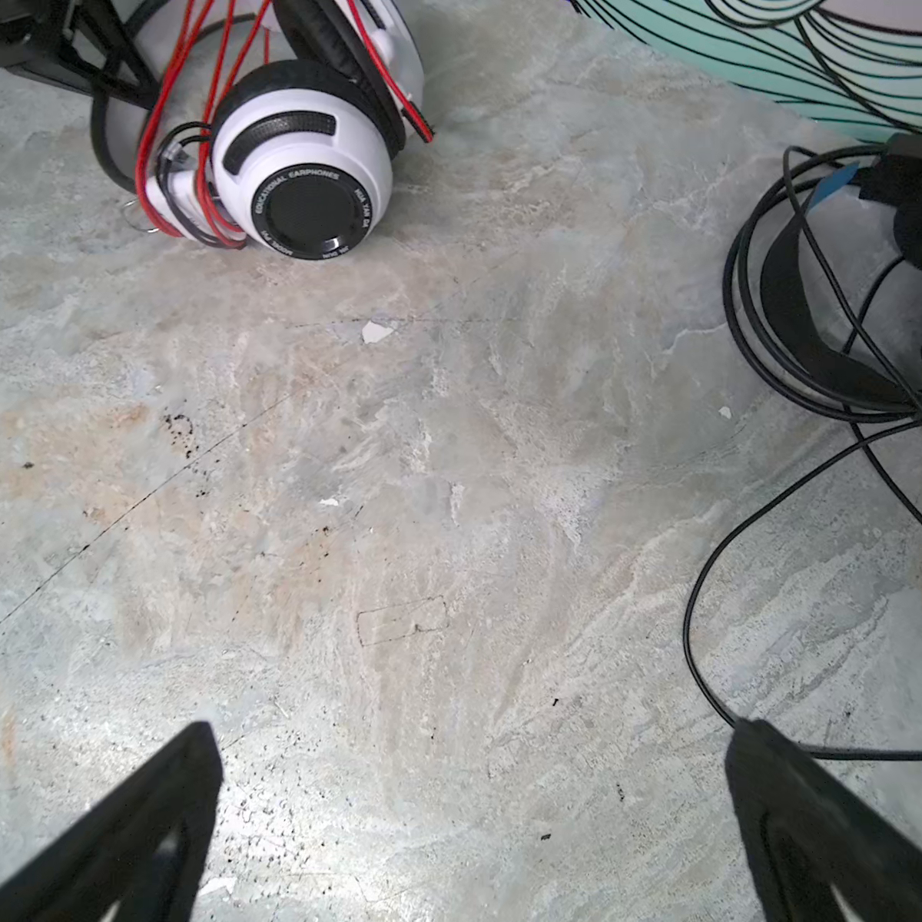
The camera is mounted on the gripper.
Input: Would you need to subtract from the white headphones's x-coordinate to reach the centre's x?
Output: No
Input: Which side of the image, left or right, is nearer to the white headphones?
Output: Left
